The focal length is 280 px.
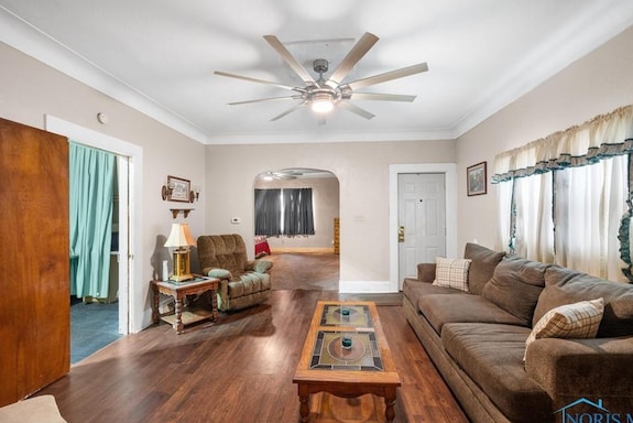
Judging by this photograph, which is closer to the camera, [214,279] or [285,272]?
[214,279]

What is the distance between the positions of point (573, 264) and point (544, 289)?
43 cm

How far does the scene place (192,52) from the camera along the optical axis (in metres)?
2.45

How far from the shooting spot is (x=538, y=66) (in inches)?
98.9

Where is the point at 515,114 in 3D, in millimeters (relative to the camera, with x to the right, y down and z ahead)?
(2178, -1061, 3018)

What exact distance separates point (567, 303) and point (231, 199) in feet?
14.8

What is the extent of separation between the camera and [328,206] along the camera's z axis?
9.99 m

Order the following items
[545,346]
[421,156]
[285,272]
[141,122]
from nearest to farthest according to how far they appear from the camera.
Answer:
[545,346]
[141,122]
[421,156]
[285,272]

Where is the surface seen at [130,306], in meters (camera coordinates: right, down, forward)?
(-2.10, 1.08, 3.25)

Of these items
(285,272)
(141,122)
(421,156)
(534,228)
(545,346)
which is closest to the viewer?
(545,346)

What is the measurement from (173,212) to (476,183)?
14.1ft

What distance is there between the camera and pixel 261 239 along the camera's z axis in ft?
30.0

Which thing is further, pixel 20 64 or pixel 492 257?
pixel 492 257

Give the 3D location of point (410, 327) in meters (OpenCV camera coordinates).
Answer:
(1.10, 1.36, 3.24)

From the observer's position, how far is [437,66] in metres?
2.65

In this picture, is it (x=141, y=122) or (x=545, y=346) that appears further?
(x=141, y=122)

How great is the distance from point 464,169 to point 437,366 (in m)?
3.10

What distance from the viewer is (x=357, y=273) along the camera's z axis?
4753 millimetres

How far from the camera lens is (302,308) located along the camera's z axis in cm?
400

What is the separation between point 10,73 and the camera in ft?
6.87

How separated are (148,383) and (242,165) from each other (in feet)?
11.3

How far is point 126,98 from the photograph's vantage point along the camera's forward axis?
10.4 ft

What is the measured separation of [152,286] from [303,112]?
2.94m
